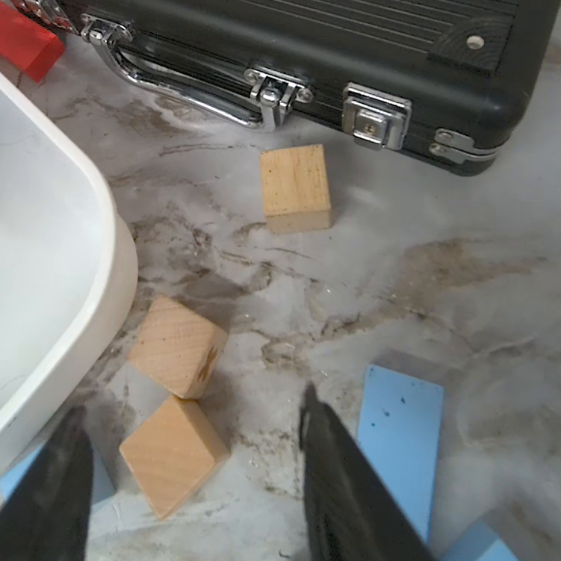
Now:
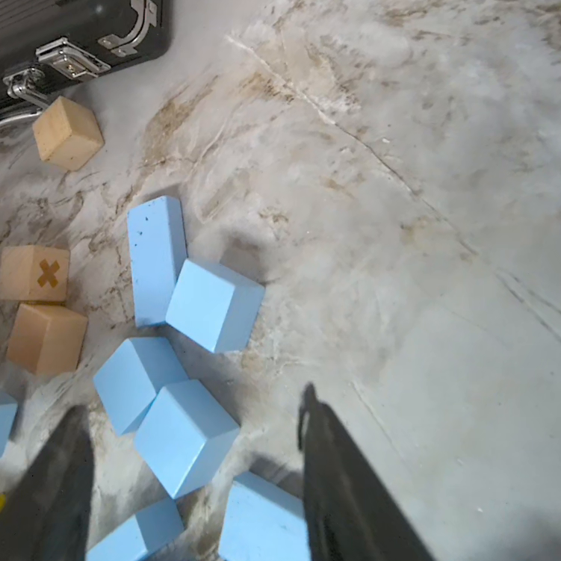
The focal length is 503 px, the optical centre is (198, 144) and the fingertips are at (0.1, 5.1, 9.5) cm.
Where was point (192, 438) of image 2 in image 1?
out of view
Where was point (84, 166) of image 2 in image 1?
[289, 235]
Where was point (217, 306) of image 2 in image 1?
out of view
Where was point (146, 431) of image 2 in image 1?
out of view
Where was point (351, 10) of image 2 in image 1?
out of view
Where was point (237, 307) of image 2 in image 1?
out of view
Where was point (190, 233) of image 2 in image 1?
[443, 446]
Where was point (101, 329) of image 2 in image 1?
[249, 479]
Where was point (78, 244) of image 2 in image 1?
[245, 335]
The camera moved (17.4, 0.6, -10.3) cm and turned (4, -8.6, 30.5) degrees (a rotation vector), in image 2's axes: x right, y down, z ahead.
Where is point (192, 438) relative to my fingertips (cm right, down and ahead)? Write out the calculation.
In image 1: out of view, so can't triangulate
Estimated depth ≈ 21.5 cm
Right of the camera ≈ -0.3 cm
Down from the camera ≈ 11.7 cm
From the fingertips = (right, down, depth) - fingertips = (-0.3, 11.7, 21.5) - (0.1, 5.1, 9.5) = (-0.4, 6.6, 12.0) cm
Between the fingers? no
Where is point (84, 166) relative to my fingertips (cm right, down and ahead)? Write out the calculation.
In image 1: (289, 235)
Lens distortion: small
With the camera's turn undone = (289, 235) rotated by (-4, 8.6, -30.5) degrees = (414, 192)
Parallax in x = 414 - 84 = 330 px
Pixels from centre = 414 - 198 = 216 px
Depth = (focal length × move right - pixels from centre × move ahead) / parallax = (503 × 17.4 - 216 × (-10.3)) / 330 = (8752.2 - (-2224.8)) / 330 = 10977 / 330 = 33.3 cm
Right of the camera ≈ -7.5 cm
Down from the camera ≈ 1.3 cm
From the fingertips = (right, down, depth) - fingertips = (-7.5, 1.3, 33.3) - (0.1, 5.1, 9.5) = (-7.6, -3.8, 23.8) cm
Between the fingers? no
